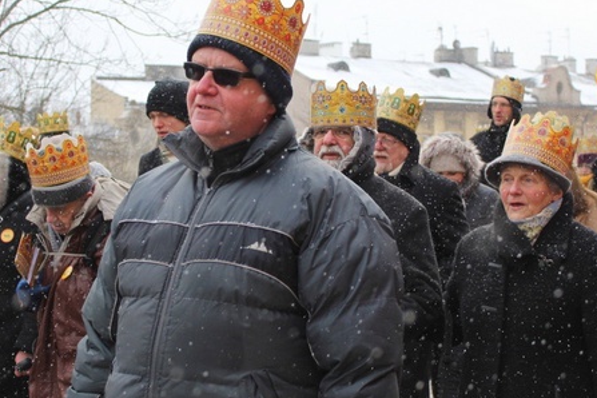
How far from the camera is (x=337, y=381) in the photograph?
122 inches

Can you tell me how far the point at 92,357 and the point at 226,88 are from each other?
0.93 meters

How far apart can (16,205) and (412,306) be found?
2808mm

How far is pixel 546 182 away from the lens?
16.0ft

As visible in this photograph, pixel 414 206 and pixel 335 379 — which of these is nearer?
pixel 335 379

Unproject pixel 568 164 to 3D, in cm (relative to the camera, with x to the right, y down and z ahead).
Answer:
(114, -14, 503)

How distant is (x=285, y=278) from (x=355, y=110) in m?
2.71

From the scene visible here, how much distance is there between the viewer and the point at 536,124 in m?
4.98

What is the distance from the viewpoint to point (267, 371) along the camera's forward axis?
3.12 meters

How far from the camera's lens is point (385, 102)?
6.82 meters

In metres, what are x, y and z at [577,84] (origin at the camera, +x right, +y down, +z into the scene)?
(15.56, -6.37, 66.46)

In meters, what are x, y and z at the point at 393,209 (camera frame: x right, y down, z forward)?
(0.43, 0.04, 5.35)

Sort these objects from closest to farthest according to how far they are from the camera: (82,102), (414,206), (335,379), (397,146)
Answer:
1. (335,379)
2. (414,206)
3. (397,146)
4. (82,102)

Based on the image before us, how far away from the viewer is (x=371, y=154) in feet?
18.3

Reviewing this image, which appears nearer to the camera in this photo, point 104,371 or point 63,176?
point 104,371

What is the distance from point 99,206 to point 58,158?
331mm

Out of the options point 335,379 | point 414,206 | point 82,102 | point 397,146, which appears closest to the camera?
point 335,379

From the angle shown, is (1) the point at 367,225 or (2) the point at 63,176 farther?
(2) the point at 63,176

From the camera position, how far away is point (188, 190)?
3.41 meters

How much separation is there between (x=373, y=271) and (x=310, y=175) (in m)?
0.34

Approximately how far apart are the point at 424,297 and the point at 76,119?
16351 mm

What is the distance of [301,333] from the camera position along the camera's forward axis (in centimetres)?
320

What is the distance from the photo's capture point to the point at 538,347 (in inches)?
183
